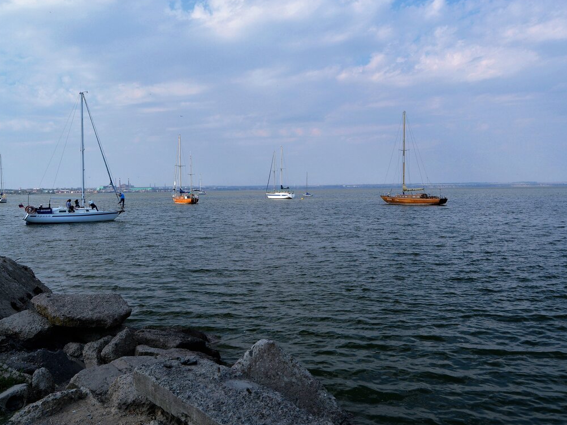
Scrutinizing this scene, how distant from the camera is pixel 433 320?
12300mm

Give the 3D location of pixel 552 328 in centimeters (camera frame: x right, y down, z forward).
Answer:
(753, 324, 1164)

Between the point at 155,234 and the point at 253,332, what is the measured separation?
28320 mm

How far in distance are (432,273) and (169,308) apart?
11.7 m

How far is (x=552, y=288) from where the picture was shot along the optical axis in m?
15.8

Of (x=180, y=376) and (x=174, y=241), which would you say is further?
(x=174, y=241)

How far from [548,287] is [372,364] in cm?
1046

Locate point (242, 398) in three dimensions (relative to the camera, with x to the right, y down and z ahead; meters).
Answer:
(-0.53, 2.40, 5.39)

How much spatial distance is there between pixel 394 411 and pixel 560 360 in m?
4.78

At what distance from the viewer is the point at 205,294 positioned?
15.8 meters

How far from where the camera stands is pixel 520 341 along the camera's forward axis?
10.7 m

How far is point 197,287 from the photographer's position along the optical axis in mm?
16800

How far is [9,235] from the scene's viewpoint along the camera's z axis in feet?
119

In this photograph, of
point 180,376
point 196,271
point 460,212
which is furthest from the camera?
point 460,212

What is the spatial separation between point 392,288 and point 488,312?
12.6ft

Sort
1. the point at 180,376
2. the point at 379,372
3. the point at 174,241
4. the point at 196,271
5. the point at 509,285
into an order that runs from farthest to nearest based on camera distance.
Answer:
the point at 174,241
the point at 196,271
the point at 509,285
the point at 379,372
the point at 180,376

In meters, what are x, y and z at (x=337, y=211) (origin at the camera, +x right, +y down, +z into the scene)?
(9.17, -0.22, 70.86)

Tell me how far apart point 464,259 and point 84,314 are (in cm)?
1920

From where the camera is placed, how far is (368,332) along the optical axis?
1149 centimetres

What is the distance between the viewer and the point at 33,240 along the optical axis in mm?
32905

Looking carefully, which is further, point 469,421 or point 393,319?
point 393,319

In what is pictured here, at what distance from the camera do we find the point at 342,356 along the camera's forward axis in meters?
9.92

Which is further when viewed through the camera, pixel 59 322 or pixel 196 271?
pixel 196 271
